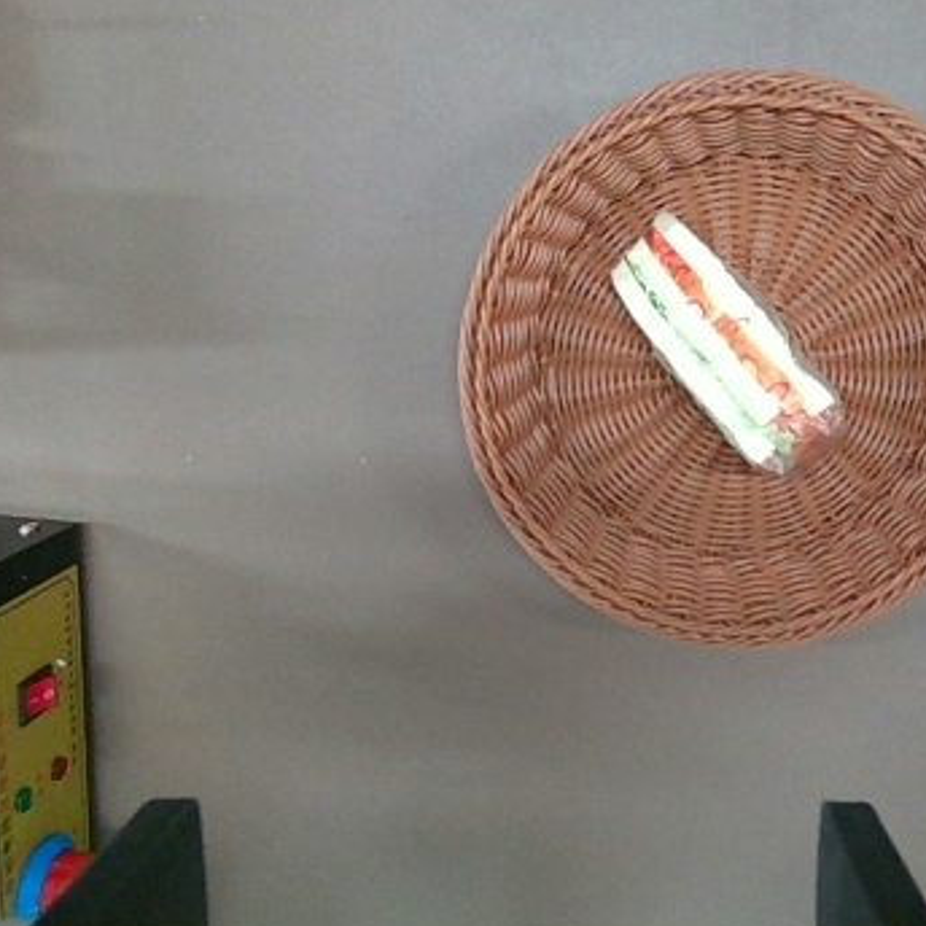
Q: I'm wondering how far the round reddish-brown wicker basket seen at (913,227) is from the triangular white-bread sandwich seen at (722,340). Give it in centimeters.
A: It's about 13.7 cm.
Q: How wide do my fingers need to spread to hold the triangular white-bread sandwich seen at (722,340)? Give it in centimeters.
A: roughly 5.0 cm
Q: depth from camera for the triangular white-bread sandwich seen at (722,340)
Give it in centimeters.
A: Somewhere near 48.8 cm.
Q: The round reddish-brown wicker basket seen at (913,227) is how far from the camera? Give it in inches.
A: 21.4 in or so.
